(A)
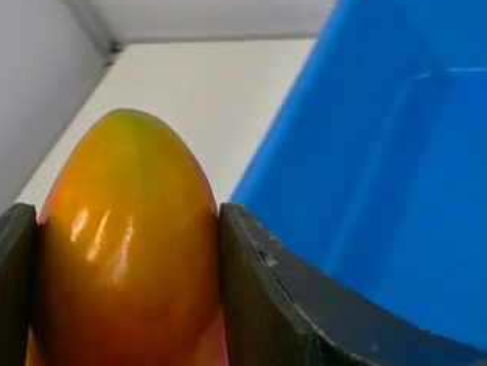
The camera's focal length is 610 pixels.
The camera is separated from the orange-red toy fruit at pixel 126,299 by 121 mm.
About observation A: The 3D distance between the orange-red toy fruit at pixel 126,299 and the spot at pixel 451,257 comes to 421 mm.
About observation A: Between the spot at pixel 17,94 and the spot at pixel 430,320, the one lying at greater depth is the spot at pixel 17,94.
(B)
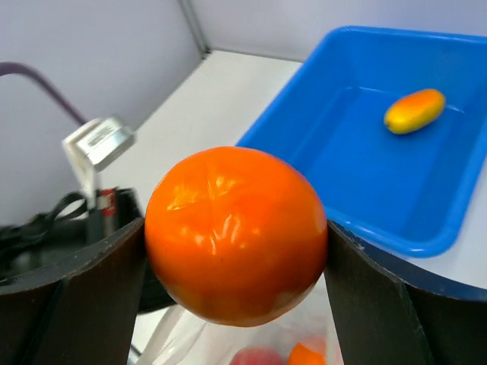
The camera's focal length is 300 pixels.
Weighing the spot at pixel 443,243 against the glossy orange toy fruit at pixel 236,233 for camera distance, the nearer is the glossy orange toy fruit at pixel 236,233.
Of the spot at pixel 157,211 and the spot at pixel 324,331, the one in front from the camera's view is the spot at pixel 157,211.
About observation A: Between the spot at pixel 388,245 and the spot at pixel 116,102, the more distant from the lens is the spot at pixel 116,102.
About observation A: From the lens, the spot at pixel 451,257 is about 500 mm away.
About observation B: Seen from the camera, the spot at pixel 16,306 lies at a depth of 57 mm.
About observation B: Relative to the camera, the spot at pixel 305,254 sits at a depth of 110 mm.
